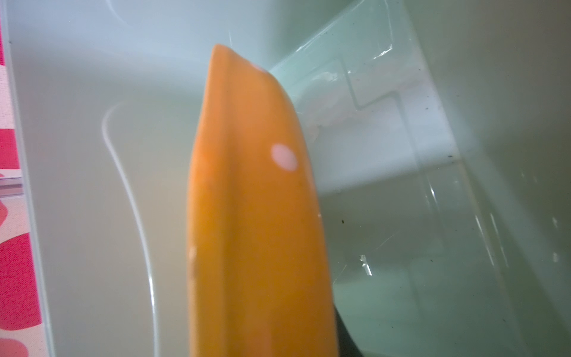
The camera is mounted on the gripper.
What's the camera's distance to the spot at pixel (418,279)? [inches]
6.8in
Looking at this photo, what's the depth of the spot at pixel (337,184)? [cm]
19.9cm
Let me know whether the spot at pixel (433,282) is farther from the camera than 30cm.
no
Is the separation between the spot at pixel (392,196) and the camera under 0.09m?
no
